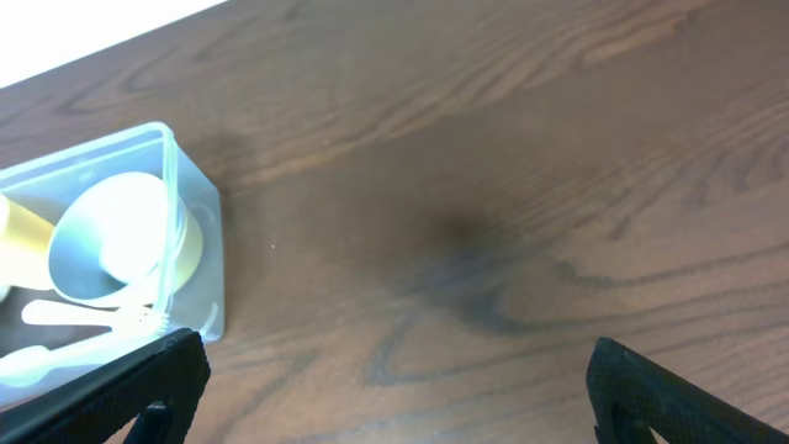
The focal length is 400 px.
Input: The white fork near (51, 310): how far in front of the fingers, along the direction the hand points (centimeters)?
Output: 23.6 centimeters along the approach axis.
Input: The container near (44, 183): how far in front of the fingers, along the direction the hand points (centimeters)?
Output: 26.5 centimeters along the approach axis.
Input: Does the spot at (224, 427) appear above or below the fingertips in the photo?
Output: The spot at (224, 427) appears below the fingertips in the photo.
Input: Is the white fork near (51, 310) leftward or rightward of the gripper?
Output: Left, I think.
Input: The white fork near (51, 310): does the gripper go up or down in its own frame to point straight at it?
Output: Move the gripper down.
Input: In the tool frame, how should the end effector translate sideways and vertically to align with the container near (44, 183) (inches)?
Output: The gripper should go 12.4 inches to the left and 1.8 inches down.
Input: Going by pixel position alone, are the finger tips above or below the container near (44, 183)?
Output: In the photo, the finger tips are below the container near (44, 183).
